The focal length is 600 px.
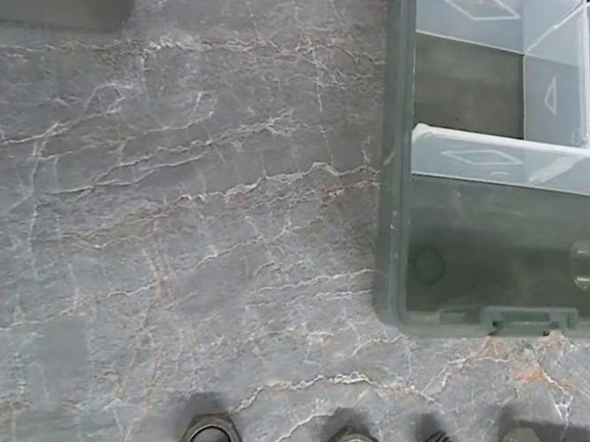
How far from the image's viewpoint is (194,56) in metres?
0.261

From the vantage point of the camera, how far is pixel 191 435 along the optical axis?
227 mm

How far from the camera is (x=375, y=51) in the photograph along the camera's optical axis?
0.271m

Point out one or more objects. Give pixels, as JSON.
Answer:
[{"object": "box", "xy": [395, 99]}]

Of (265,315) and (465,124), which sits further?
(465,124)

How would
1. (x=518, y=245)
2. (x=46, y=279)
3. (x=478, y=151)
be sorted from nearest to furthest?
1. (x=478, y=151)
2. (x=46, y=279)
3. (x=518, y=245)

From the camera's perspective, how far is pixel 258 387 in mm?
244

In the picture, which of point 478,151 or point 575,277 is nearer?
point 478,151

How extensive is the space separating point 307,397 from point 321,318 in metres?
0.029

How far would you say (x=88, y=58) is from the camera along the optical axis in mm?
256

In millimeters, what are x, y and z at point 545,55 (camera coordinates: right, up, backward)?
(114, 71, -252)

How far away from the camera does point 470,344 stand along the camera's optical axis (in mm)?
256

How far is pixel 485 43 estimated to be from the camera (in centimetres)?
27.0

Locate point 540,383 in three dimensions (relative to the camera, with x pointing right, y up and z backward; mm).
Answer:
(111, -69, -257)

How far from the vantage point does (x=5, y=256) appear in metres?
0.242

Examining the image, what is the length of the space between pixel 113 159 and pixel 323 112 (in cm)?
8.4

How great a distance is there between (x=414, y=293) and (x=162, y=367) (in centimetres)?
10.1

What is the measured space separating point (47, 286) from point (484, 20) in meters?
0.199
